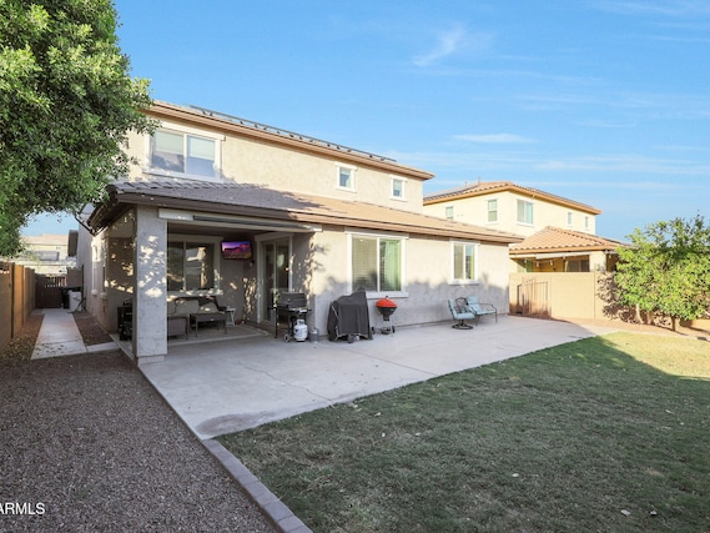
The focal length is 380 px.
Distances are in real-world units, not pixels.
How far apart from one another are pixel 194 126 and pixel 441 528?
464 inches

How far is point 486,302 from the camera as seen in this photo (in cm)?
1469

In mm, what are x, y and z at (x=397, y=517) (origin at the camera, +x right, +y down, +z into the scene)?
(307, 1809, 2743)

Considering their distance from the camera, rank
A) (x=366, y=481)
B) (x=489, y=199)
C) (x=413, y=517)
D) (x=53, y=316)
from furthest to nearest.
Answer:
(x=489, y=199) > (x=53, y=316) > (x=366, y=481) > (x=413, y=517)

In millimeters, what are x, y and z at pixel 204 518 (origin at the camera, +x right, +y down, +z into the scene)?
(-1125, 1879, 2833)

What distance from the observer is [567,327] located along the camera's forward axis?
1295 cm

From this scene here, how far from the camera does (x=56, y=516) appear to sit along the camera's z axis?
2.87 m

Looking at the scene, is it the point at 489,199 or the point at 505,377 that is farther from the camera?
the point at 489,199

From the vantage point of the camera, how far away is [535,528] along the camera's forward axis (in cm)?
260

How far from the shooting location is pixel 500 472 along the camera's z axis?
3348 millimetres

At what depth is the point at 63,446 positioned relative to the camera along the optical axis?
405 centimetres

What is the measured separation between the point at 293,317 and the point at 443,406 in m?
5.52

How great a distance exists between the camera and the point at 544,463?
3.50m

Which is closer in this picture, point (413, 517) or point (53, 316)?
point (413, 517)

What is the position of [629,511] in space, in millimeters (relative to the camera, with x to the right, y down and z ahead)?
(2014, 1793, 2790)

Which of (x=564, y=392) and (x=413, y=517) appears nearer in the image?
(x=413, y=517)

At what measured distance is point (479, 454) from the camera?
368cm

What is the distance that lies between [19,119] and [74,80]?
82 centimetres

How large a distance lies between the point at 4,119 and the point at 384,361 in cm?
676

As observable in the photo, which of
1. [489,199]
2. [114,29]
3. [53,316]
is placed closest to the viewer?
[114,29]

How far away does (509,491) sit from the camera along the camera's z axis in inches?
120

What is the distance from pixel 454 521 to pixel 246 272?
11.3 meters

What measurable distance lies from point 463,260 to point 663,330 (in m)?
6.99
